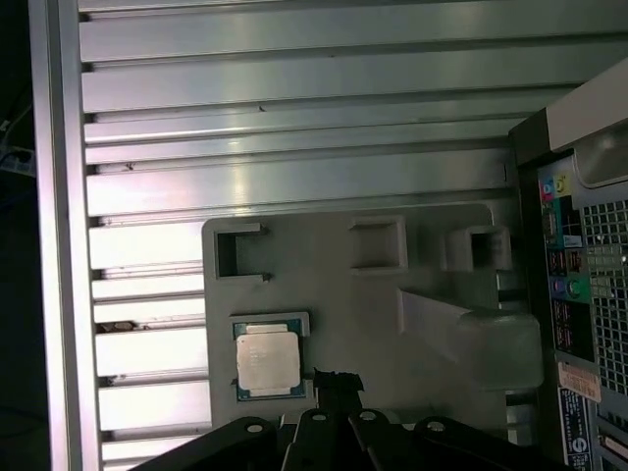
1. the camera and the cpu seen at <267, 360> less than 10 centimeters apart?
no
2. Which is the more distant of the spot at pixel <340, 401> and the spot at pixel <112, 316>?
In this photo, of the spot at pixel <340, 401> and the spot at pixel <112, 316>, the more distant one is the spot at pixel <112, 316>.
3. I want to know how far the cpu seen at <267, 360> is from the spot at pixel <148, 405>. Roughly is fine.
Between the cpu seen at <267, 360> and the spot at pixel <148, 405>, the distance is 10 centimeters.
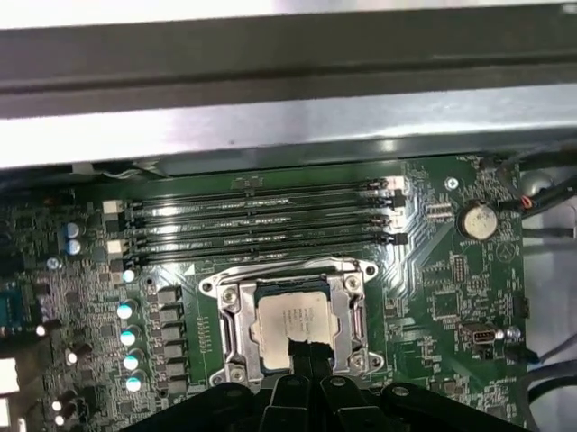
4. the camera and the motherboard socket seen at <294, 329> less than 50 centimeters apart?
yes
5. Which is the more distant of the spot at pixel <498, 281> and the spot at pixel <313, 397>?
In this photo, of the spot at pixel <498, 281> and the spot at pixel <313, 397>, the more distant one is the spot at pixel <498, 281>.
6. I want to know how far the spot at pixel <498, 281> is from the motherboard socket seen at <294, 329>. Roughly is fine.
Between the spot at pixel <498, 281> and the motherboard socket seen at <294, 329>, the distance is 13 centimeters.
